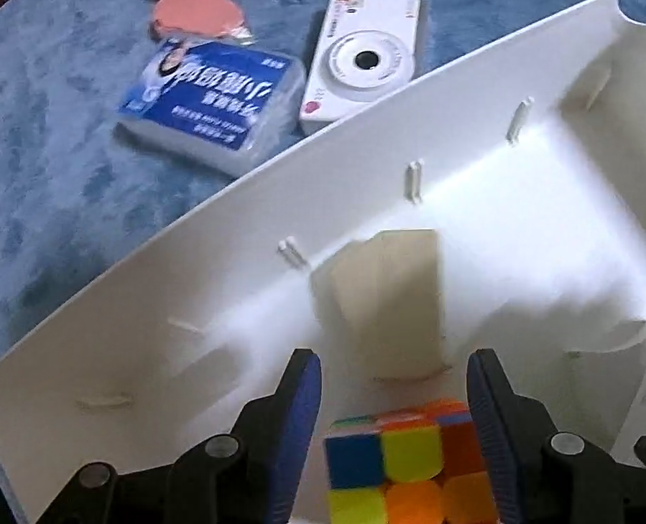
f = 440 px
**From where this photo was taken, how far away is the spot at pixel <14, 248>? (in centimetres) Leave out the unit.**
23.0

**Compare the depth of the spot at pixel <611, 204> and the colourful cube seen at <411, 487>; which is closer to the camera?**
colourful cube seen at <411, 487>

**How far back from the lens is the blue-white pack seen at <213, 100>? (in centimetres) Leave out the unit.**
19.1

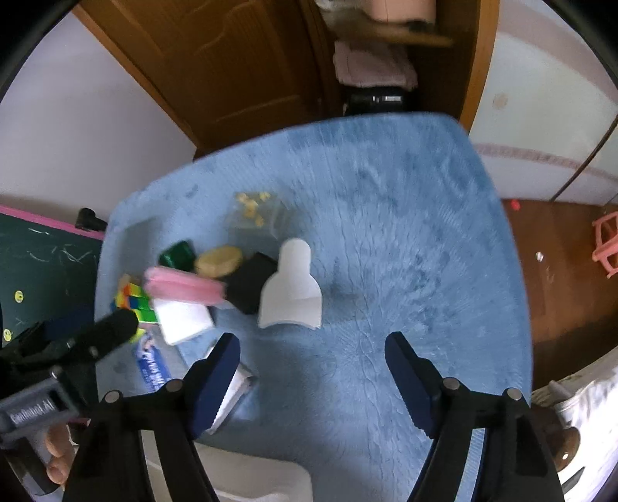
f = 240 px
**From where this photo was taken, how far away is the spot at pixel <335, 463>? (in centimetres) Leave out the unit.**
17.9

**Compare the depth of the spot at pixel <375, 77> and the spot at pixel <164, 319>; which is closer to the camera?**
spot at pixel <164, 319>

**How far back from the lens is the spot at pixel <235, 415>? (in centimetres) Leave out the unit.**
21.4

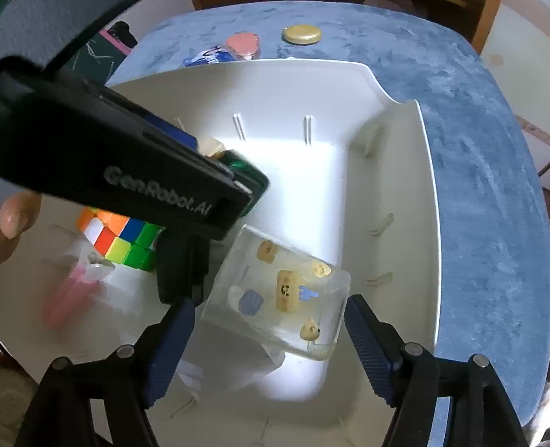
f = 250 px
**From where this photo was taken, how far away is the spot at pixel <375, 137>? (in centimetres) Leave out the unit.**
17.8

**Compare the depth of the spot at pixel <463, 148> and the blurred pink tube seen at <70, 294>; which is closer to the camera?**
blurred pink tube seen at <70, 294>

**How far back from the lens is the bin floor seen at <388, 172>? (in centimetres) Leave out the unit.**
16.1

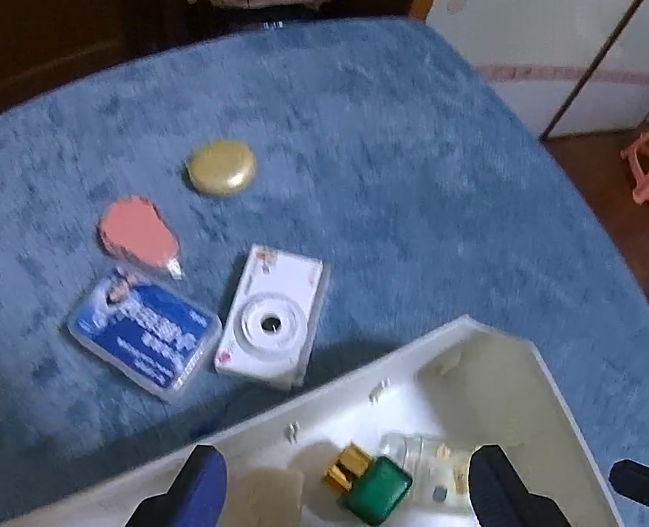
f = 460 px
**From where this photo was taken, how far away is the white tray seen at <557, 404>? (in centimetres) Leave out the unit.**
21.1

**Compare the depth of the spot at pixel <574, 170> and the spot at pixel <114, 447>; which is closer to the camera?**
spot at pixel <114, 447>

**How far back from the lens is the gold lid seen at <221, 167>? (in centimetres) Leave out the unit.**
34.4

